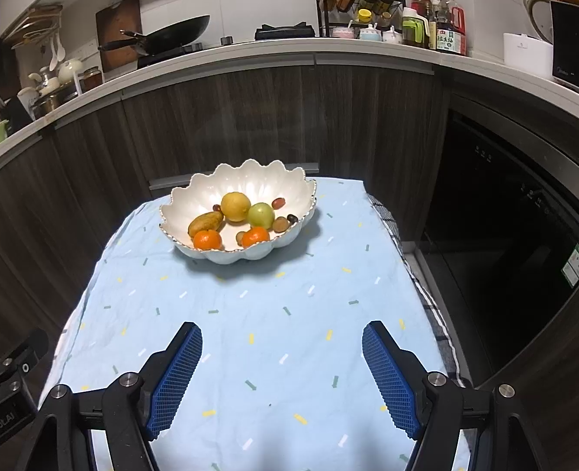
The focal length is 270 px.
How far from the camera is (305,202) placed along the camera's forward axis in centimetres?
48.2

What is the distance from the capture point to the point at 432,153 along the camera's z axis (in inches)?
30.02

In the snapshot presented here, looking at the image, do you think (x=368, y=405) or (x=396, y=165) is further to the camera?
(x=396, y=165)

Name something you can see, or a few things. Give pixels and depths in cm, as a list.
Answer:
- light blue tablecloth [269, 310]: 34.9 cm
- brownish pear [205, 224]: 44.5 cm
- white scalloped bowl [191, 198]: 52.4 cm
- yellow lemon [236, 206]: 46.7 cm
- green fruit [262, 215]: 45.5 cm

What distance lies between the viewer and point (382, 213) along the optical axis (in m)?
0.51

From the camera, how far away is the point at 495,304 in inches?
19.81

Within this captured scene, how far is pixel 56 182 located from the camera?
2.352ft

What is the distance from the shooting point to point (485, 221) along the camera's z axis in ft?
1.80

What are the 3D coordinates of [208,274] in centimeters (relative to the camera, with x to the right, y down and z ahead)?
(-12.9, 6.1, 41.0)

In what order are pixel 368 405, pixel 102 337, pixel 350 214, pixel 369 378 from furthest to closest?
pixel 350 214 → pixel 102 337 → pixel 369 378 → pixel 368 405

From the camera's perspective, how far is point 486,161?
0.50 m

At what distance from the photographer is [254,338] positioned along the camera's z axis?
316mm

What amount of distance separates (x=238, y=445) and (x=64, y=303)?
971mm

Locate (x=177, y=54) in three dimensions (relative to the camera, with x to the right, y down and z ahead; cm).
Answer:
(-38.9, -65.3, 73.0)

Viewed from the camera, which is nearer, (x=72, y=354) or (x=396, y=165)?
(x=72, y=354)

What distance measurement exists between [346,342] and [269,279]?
0.15 metres

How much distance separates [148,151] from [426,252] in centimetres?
104.8

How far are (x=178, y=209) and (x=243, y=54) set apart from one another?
44.7 centimetres
